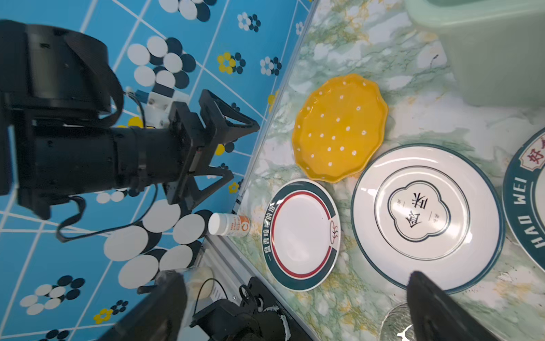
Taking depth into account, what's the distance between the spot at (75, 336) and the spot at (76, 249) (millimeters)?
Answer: 192 millimeters
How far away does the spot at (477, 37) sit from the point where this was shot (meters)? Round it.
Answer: 0.18 meters
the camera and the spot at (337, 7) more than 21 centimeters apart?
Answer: yes
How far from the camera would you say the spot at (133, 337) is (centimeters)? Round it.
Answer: 7 centimeters
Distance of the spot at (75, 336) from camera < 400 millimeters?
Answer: no
